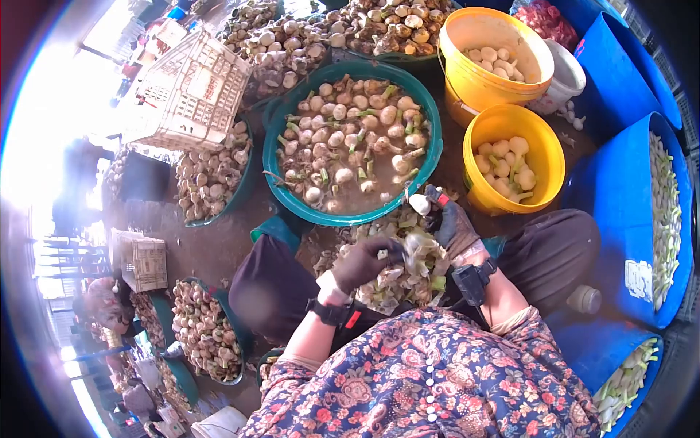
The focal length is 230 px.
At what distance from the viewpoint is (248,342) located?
86.5cm

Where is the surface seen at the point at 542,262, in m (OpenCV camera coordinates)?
(0.317, 0.067, 0.308)

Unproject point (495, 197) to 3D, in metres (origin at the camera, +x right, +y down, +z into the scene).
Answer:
(0.278, -0.060, 0.426)

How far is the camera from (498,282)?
0.314 metres

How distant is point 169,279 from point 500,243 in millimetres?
1819

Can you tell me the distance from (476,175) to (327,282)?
37.2cm

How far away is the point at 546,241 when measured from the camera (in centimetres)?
30.5

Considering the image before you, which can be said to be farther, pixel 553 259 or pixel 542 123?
pixel 542 123

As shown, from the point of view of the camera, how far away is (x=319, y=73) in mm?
628

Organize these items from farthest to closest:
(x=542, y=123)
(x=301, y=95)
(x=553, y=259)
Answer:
(x=301, y=95), (x=542, y=123), (x=553, y=259)

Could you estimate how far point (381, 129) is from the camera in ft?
2.064

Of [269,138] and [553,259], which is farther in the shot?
[269,138]

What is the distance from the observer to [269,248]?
0.516m

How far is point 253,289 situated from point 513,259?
52.1cm

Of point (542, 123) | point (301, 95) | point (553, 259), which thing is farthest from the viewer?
point (301, 95)

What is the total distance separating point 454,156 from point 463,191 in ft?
0.407

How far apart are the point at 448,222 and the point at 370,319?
0.246 m

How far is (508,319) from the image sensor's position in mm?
289

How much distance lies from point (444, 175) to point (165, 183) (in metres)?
1.745

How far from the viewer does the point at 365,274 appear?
364mm

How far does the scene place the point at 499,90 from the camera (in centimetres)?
37.2

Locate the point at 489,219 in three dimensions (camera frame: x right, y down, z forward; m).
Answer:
(0.414, -0.018, 0.674)
